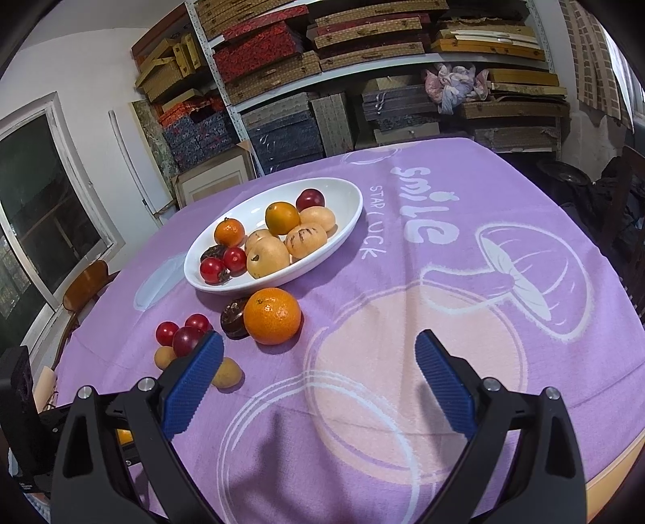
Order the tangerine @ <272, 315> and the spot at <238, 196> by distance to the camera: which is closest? Of the tangerine @ <272, 315> and the spot at <238, 196>, the one in front from the camera's view is the tangerine @ <272, 315>.
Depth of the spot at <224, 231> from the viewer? The camera's distance to the spot at <224, 231> comes out to 13.0 in.
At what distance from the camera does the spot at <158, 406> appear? The distance between the lens and the spot at <158, 406> is 2.3 in.
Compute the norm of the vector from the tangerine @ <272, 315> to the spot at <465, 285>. Taking depth into account, the tangerine @ <272, 315> and the spot at <465, 285> are 6.4 in apart.
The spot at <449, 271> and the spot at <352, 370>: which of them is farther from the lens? In terms of distance to the camera, between the spot at <449, 271> and the spot at <352, 370> the larger belongs to the spot at <449, 271>.
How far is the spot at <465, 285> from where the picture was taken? From the lens, the spot at <465, 285> is about 7.3 in away.
